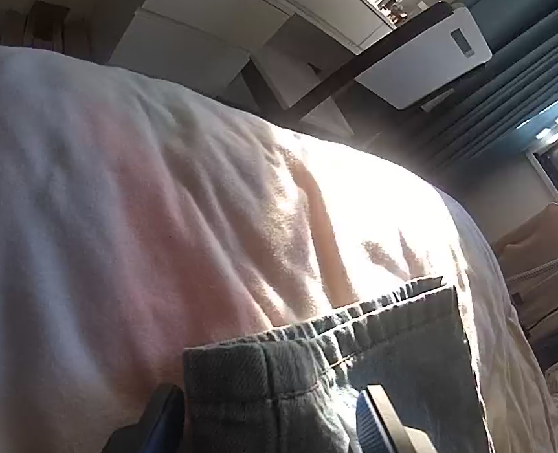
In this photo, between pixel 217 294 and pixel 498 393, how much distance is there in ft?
0.986

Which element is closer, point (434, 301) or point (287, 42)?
point (434, 301)

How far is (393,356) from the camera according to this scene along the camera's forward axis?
16.5cm

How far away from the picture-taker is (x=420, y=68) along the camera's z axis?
3.072 ft

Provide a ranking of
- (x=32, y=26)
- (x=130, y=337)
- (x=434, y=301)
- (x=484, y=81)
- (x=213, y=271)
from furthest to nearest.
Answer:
(x=484, y=81), (x=32, y=26), (x=434, y=301), (x=213, y=271), (x=130, y=337)

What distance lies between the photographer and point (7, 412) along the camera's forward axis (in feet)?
0.259

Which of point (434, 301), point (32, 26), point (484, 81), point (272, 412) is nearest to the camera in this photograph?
point (272, 412)

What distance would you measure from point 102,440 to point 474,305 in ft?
1.148

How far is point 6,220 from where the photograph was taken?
4.22 inches

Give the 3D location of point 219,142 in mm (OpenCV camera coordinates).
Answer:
(-32, -46, 211)

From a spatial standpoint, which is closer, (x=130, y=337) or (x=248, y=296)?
(x=130, y=337)

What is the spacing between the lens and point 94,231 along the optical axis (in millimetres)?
128

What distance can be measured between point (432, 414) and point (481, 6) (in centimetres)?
179.8

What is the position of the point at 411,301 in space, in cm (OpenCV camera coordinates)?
(6.5, 3.5, 18.5)

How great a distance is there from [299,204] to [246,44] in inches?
32.82

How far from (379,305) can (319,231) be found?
6.5 cm

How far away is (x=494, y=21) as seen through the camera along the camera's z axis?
52.41 inches

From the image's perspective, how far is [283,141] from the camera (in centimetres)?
26.6

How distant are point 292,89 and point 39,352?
111.1cm

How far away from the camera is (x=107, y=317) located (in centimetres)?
11.6

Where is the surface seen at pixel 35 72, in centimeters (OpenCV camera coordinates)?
(-11.7, -8.1, 15.8)

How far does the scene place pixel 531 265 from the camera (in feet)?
3.767

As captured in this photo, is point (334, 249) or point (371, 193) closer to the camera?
point (334, 249)
